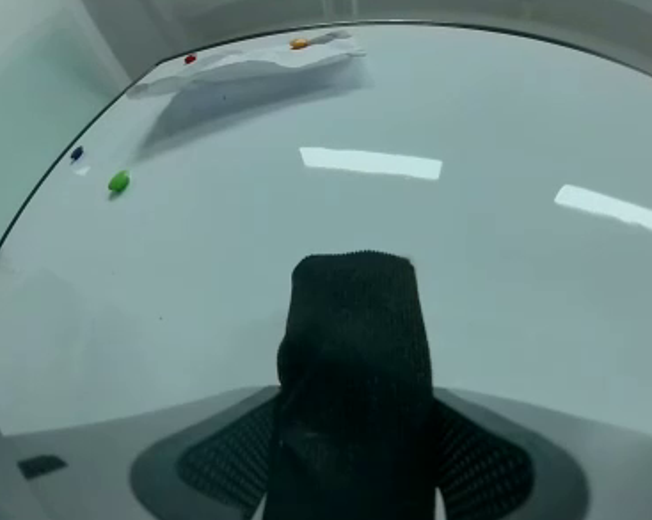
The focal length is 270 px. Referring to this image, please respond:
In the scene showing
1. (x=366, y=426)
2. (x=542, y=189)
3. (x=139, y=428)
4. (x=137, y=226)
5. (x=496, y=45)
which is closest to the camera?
(x=366, y=426)

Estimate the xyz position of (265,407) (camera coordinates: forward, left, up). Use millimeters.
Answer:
(86, 22, -51)

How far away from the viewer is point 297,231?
17.4 centimetres

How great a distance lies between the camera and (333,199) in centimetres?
18.1

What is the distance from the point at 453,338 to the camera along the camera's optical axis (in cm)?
12.1

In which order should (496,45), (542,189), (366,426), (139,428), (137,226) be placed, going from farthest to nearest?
(496,45) > (137,226) > (542,189) > (139,428) > (366,426)

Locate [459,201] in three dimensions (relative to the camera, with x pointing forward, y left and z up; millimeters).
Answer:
(159, -86, 39)

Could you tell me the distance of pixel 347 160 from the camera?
198 millimetres

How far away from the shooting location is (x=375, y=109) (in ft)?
0.747

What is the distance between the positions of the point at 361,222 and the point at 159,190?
203mm

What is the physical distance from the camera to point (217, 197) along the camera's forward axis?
0.688 ft

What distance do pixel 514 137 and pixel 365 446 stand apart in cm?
23.9

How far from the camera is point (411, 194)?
0.170 meters

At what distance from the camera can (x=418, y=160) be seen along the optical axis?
184mm

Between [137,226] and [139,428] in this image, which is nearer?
[139,428]

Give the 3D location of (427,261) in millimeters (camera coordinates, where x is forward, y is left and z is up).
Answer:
(144, -57, -1)

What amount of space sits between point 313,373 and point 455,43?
0.436 m

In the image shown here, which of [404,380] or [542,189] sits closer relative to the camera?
[404,380]

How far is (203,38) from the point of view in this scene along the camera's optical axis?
1792 millimetres

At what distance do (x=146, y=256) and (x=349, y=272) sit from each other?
18.0cm

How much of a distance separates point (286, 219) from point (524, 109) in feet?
0.797

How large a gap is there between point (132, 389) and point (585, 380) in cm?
25.9

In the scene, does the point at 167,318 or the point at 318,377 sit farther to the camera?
the point at 167,318
